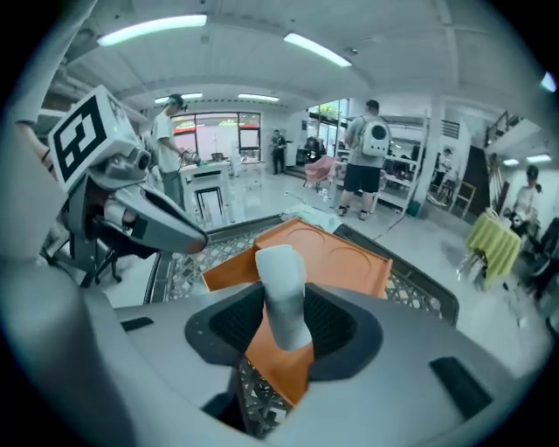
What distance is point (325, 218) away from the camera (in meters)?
0.398

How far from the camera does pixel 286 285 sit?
9.5cm

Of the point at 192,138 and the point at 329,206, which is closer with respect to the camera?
the point at 329,206

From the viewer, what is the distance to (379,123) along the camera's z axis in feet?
3.546

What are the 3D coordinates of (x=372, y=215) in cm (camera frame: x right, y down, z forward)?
(147.9, -4.5, 194.9)

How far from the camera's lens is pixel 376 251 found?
33.8 centimetres

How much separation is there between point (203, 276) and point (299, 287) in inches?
7.75

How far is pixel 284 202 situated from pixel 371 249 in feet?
7.096

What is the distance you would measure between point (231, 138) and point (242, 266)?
5.375 meters

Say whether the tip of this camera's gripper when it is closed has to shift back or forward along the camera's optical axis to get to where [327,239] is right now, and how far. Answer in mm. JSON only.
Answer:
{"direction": "forward", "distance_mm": 169}

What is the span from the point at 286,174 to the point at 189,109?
4208 mm

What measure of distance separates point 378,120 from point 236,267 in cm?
198.8

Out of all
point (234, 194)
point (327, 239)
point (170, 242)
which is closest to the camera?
point (170, 242)

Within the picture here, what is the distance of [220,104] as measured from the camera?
10.898 feet

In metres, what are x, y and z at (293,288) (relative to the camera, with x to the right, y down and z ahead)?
(0.007, 0.055, 0.095)

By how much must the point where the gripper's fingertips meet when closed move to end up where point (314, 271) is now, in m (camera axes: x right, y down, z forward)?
(0.057, 0.036, 0.101)

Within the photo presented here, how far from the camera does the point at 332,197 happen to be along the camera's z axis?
7.170ft

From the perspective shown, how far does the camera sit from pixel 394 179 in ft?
6.529

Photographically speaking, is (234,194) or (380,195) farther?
(234,194)

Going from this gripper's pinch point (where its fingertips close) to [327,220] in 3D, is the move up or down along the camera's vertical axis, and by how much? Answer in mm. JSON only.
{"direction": "up", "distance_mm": 45}

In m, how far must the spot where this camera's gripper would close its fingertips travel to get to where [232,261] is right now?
0.165

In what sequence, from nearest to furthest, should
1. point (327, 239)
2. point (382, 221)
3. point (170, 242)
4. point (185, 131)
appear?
point (170, 242) → point (327, 239) → point (382, 221) → point (185, 131)

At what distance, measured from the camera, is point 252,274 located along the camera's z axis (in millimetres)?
270

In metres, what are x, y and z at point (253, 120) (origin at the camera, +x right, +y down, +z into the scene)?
(-1.158, -3.715, 4.273)

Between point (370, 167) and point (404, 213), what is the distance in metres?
1.499

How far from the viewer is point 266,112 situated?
13.719ft

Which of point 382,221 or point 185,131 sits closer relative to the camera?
point 382,221
